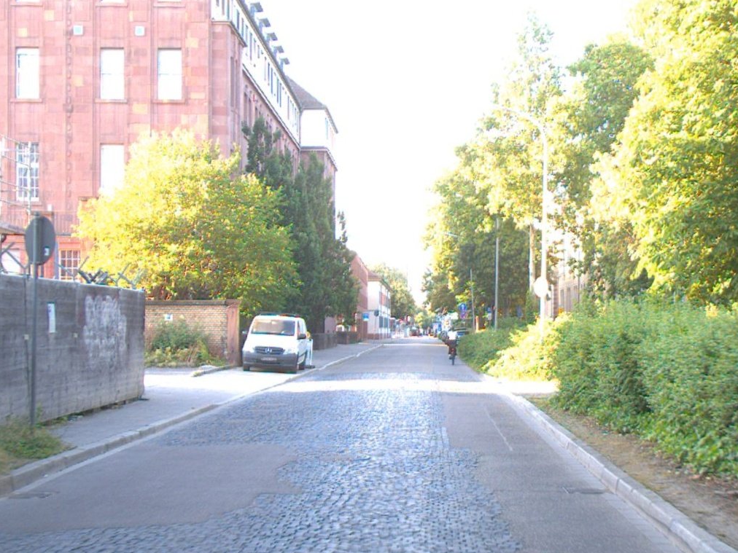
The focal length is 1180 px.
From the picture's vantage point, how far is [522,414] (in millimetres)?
23333

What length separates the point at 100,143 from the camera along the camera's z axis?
55568mm

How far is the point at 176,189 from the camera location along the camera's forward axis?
143 feet

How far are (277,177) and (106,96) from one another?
28.8 feet

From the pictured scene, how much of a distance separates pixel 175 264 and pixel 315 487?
31242 millimetres

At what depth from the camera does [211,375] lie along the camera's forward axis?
38.4 m

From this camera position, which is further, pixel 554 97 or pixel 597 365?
pixel 554 97

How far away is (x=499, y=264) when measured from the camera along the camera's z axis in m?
66.3

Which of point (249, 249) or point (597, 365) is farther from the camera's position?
point (249, 249)

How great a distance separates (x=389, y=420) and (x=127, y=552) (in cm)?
1284

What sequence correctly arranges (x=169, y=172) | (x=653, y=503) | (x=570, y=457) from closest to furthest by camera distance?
1. (x=653, y=503)
2. (x=570, y=457)
3. (x=169, y=172)

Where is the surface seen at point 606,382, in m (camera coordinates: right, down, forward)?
(3.97, 1.69, 19.46)

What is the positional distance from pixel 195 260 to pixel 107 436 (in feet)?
81.2

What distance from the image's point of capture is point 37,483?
13083 millimetres

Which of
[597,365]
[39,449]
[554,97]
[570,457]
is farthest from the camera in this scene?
[554,97]

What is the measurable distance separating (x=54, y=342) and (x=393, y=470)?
6973mm

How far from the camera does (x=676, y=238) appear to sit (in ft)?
78.2

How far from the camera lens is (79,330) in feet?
65.3

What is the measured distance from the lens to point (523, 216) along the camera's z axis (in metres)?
52.2

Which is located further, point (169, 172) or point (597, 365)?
point (169, 172)

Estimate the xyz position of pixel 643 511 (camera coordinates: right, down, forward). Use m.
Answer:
(2.56, 2.09, 10.78)

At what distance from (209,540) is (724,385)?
5527mm

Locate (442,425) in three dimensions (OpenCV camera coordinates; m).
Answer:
(1.26, 2.45, 20.14)
